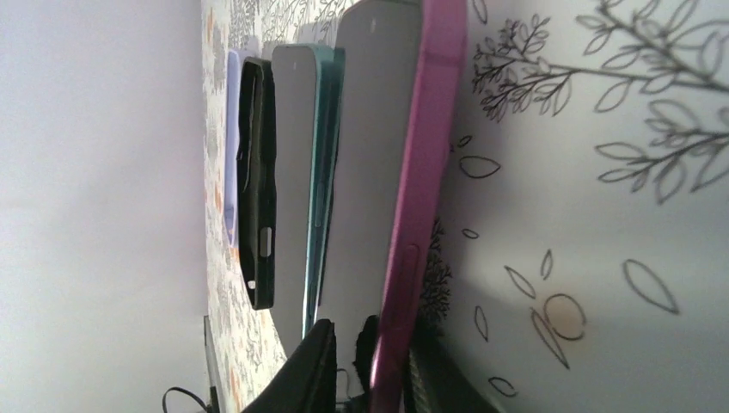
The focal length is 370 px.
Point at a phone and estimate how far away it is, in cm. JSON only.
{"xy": [256, 66], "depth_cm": 20.2}
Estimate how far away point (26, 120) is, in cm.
60.8
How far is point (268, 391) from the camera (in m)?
0.060
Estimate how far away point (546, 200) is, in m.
0.061
